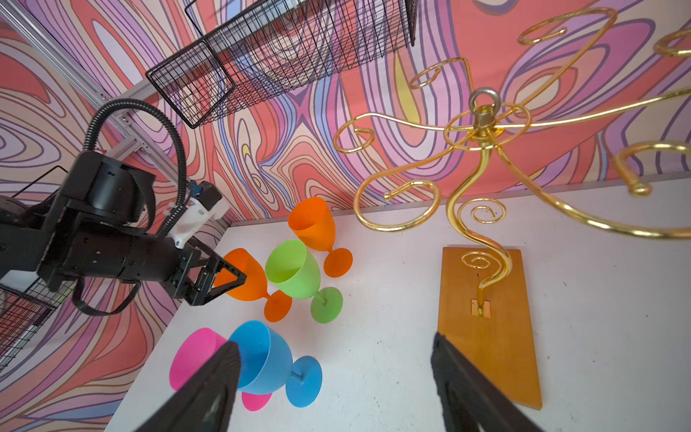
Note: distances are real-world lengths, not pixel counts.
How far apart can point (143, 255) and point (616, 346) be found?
598mm

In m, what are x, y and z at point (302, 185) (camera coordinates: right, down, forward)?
(-0.085, -0.082, 0.710)

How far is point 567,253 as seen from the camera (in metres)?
0.39

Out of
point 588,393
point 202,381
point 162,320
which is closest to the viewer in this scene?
point 202,381

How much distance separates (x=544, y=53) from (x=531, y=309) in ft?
1.19

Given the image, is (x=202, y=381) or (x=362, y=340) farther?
(x=362, y=340)

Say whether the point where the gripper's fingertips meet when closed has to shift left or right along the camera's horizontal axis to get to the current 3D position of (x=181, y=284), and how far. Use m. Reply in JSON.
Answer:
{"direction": "left", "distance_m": 0.192}

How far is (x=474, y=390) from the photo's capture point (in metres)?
0.07

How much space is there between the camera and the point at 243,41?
433mm

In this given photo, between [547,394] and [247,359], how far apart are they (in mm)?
410

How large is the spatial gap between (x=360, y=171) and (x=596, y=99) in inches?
16.67

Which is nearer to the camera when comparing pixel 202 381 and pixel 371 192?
pixel 202 381

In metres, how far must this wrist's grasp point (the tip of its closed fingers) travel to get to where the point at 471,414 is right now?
0.05

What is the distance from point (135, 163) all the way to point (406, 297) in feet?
2.69

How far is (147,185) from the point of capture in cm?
27.3

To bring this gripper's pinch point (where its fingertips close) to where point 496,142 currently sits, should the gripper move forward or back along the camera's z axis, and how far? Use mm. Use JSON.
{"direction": "forward", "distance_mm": 82}

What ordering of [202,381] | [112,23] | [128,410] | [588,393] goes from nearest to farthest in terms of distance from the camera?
[202,381] < [588,393] < [112,23] < [128,410]

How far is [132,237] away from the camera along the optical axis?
0.29 metres

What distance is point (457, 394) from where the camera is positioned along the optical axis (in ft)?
0.25

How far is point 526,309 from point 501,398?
38.5 cm

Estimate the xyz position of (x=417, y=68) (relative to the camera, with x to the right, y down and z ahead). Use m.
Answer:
(0.153, -0.243, 0.428)

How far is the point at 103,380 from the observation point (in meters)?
0.62

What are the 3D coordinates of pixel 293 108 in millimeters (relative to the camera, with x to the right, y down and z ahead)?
(-85, -228, 550)

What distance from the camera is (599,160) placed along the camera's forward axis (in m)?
0.44

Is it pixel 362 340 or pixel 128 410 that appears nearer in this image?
pixel 362 340

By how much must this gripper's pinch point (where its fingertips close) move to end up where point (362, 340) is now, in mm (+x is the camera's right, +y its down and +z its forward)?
(58, 164, 349)

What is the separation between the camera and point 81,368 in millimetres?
588
